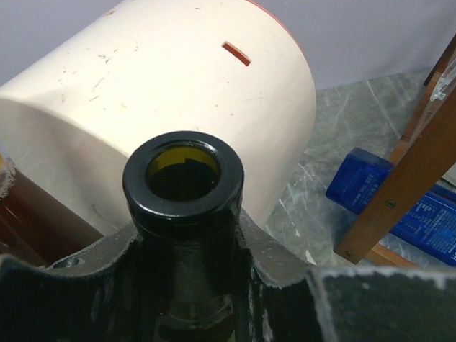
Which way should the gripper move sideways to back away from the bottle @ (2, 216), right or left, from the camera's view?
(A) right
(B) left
A
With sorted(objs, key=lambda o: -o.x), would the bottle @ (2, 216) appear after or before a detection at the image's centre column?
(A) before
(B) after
B
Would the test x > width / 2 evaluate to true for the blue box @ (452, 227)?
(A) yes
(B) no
A
